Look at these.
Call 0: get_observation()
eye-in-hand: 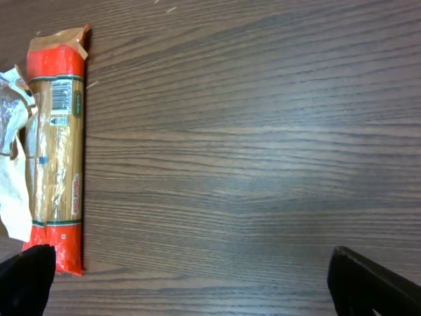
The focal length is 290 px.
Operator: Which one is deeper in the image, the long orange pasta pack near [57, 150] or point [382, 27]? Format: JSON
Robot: {"estimate": "long orange pasta pack near [57, 150]"}
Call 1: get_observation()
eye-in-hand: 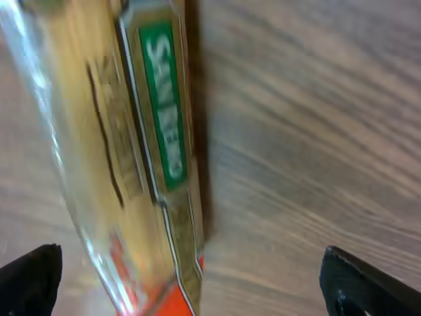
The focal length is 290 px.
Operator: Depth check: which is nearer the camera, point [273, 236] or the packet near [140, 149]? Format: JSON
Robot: {"estimate": "packet near [140, 149]"}
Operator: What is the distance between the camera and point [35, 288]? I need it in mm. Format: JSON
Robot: {"estimate_mm": 77}
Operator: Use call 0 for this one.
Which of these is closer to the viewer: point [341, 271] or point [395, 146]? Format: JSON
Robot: {"estimate": "point [341, 271]"}
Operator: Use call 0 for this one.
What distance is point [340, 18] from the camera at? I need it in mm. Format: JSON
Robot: {"estimate_mm": 293}
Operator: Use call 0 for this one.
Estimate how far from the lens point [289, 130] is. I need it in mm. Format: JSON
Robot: {"estimate_mm": 299}
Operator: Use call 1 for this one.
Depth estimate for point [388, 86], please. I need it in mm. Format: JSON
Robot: {"estimate_mm": 133}
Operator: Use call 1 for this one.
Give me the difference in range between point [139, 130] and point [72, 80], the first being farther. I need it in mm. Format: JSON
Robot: {"estimate_mm": 22}
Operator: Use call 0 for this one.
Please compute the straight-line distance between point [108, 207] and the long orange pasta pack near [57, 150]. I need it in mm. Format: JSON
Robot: {"estimate_mm": 93}
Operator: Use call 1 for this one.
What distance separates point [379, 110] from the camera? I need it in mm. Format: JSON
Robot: {"estimate_mm": 139}
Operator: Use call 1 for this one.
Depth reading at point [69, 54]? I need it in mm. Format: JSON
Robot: {"estimate_mm": 86}
